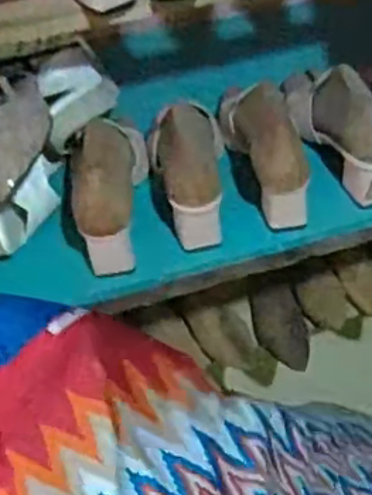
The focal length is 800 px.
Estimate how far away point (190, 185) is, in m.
0.845
